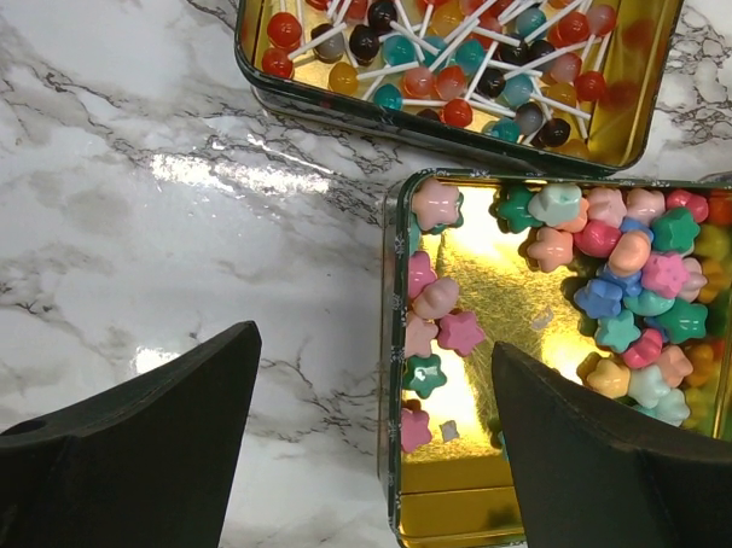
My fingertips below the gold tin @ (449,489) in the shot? no
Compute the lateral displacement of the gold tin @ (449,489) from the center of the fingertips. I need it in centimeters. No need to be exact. 4 right
